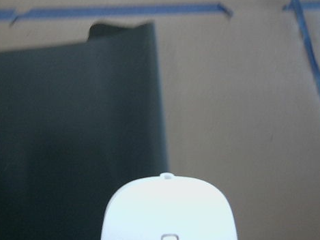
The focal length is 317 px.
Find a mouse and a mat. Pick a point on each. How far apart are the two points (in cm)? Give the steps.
Mouse: pixel (168, 231), depth ≈ 12.2 cm
Mat: pixel (62, 163), depth ≈ 21.8 cm
Difference in the image plane ≈ 6.7 cm
Depth difference = 21.8 - 12.2 = 9.6 cm
Distance = √(difference in the image plane² + depth difference²) = √(6.7² + 9.6²) = 11.7 cm
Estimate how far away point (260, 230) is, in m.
0.24
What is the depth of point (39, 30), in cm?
24.8
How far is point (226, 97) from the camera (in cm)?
27.0
